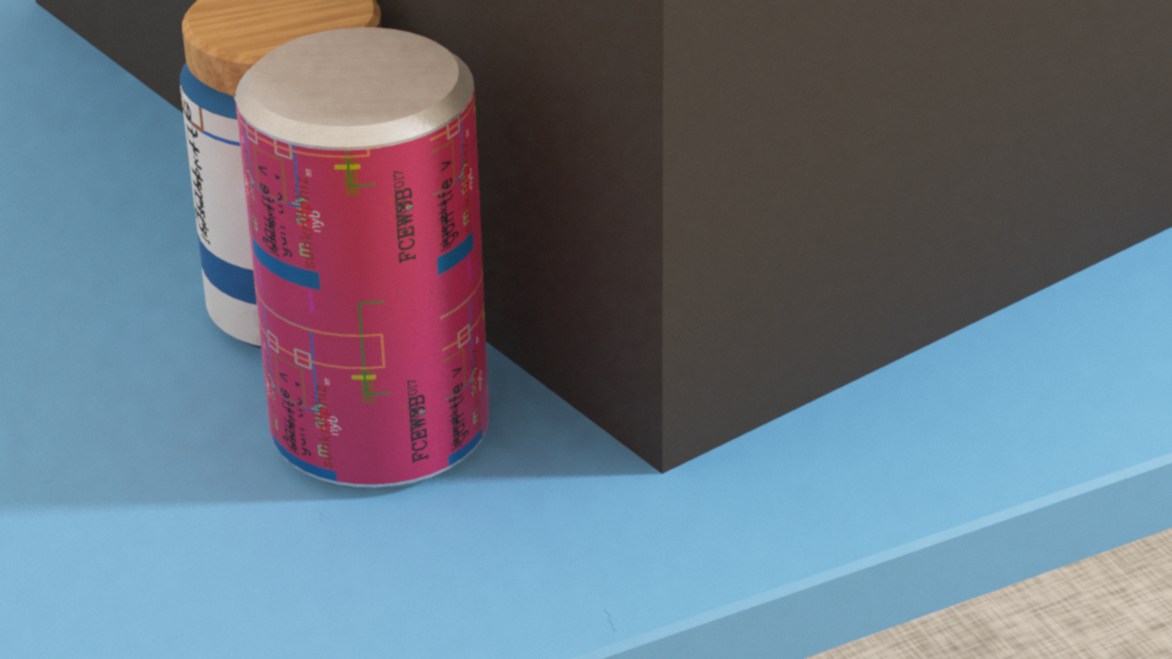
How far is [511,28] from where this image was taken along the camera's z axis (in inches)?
28.53

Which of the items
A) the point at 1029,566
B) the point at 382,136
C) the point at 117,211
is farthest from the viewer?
the point at 117,211

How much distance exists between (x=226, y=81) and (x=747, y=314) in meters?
0.169

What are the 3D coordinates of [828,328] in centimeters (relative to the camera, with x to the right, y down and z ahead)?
(7.3, 0.0, 76.3)

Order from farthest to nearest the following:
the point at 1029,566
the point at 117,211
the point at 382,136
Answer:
the point at 117,211 > the point at 1029,566 > the point at 382,136

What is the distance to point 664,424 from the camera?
0.735m

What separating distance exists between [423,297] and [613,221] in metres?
0.059

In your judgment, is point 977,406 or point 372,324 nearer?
point 372,324

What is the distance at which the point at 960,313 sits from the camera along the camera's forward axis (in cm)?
80.2

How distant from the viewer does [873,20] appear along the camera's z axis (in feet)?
2.342

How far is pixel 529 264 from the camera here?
0.765m

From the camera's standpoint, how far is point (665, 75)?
2.203 feet

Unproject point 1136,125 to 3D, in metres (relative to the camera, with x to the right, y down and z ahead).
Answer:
(0.178, -0.066, 0.817)

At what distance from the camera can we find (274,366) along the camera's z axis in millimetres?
729

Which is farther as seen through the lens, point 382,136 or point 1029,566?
point 1029,566

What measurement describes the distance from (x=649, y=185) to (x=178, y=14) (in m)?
0.276

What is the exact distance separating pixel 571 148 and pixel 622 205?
25 mm

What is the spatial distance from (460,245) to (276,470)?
0.315ft

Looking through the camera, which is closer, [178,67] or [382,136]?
[382,136]

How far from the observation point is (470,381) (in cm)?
73.5

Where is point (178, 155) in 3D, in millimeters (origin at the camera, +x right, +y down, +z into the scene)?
(-147, -63, 907)

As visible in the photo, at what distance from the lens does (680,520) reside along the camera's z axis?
0.727 m

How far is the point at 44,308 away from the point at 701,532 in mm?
243
